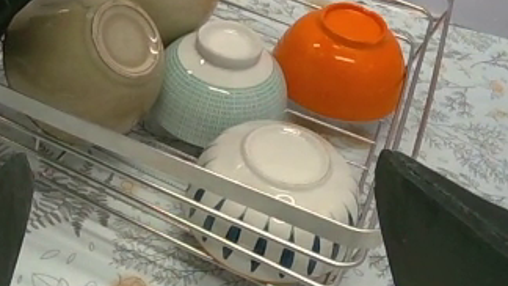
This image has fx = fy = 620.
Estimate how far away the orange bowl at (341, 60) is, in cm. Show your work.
Physical size ≈ 9.4 cm
Opposite edges: (321, 9), (362, 120)
Apparent size = √((362 - 321)² + (120 - 9)²) = 118 px
Distance from the camera = focal length × physical size / apparent size = 620 × 9.4 / 118 = 49.4 cm
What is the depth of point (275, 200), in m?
0.305
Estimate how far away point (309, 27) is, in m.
0.497
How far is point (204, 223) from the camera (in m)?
0.364
